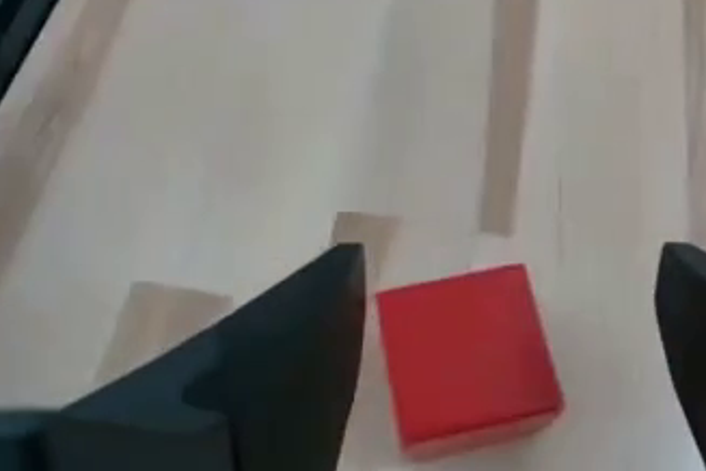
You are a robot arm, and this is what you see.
Operator: Distance from the jaw tips to the red block along the approach axis?
Robot: 0.4 in or so.
Operator: Which way is the red block from the fingertips, left or right, and how far?
Robot: Something like 0.3 in to the left.
